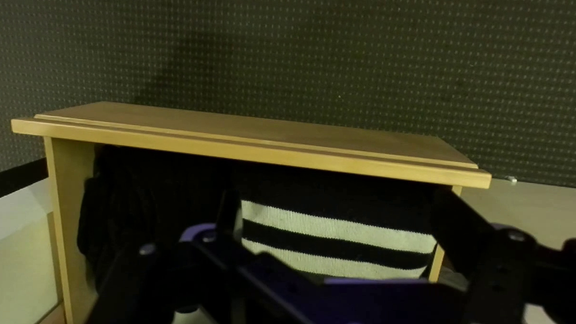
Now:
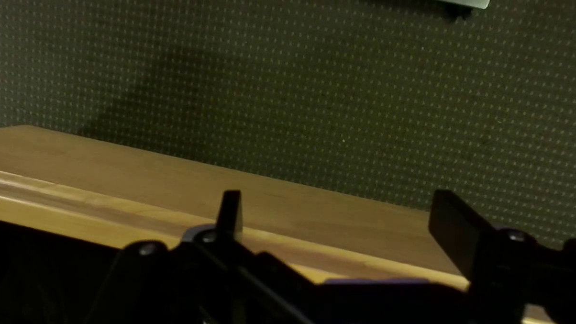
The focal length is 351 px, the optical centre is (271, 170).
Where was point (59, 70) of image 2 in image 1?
[98, 63]
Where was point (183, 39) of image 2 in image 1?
[197, 25]
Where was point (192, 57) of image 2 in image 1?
[205, 40]
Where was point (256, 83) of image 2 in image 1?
[261, 56]
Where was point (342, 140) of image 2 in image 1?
[338, 97]
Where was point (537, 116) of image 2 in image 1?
[504, 56]
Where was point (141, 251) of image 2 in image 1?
on the gripper
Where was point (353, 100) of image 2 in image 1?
[344, 61]
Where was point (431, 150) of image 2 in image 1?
[415, 96]
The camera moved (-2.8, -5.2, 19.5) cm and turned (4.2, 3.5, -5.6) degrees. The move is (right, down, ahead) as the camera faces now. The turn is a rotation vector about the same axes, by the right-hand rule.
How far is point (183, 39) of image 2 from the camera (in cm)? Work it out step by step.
Same point in image 1: (197, 25)
Lens distortion: small
Corrected for the turn = (197, 25) rotated by (-4.2, -3.5, 5.6) degrees = (190, 45)
Disparity in x = 190 - 183 = 7 px, too small to triangulate
Depth by eye ≈ 93.7 cm
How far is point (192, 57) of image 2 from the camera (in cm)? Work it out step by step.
Same point in image 1: (205, 40)
Lens distortion: small
Corrected for the turn = (205, 40) rotated by (-4.2, -3.5, 5.6) degrees = (196, 60)
Disparity in x = 196 - 192 = 4 px, too small to triangulate
Depth by eye ≈ 94.6 cm
